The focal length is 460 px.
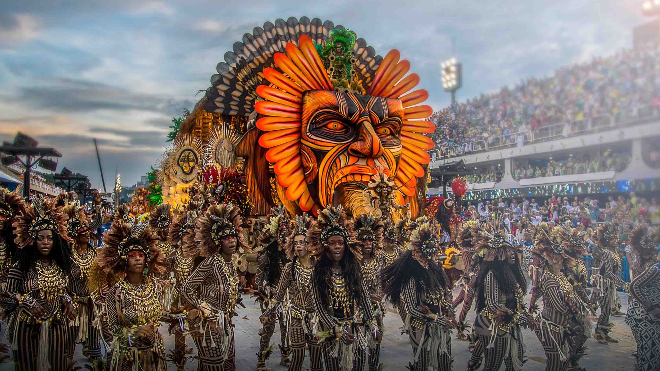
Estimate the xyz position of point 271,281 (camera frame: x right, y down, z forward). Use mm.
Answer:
(-698, 1148, 5426)

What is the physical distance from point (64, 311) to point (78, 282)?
0.70 metres

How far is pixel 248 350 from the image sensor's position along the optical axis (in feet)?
19.0

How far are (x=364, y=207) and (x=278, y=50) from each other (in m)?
3.61

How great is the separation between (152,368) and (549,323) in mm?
3735

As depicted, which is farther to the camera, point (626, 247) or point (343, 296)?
point (626, 247)

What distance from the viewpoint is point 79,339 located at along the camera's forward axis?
508cm

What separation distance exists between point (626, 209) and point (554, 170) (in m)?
5.41

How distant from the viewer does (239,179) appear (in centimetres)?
757

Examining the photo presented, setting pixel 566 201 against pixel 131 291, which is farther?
pixel 566 201

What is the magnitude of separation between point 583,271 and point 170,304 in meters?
4.87

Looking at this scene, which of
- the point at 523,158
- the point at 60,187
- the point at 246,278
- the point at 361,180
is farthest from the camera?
the point at 60,187

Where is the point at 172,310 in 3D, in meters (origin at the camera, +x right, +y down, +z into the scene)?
(-1.50, 1.19, 4.32)

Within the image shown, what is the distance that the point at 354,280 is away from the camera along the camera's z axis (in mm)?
4301

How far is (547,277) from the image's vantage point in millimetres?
4543

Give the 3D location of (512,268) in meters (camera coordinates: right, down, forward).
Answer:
(1.81, 0.82, 4.51)

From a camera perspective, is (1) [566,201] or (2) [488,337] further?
(1) [566,201]

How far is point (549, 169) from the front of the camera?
1022 centimetres

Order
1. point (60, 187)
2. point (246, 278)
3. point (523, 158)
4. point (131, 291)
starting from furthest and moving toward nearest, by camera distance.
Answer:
point (60, 187)
point (523, 158)
point (246, 278)
point (131, 291)

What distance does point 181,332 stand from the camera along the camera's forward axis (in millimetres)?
4844

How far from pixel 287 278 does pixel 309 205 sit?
7.62 feet

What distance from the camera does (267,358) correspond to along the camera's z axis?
17.0 feet

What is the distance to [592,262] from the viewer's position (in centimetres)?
802
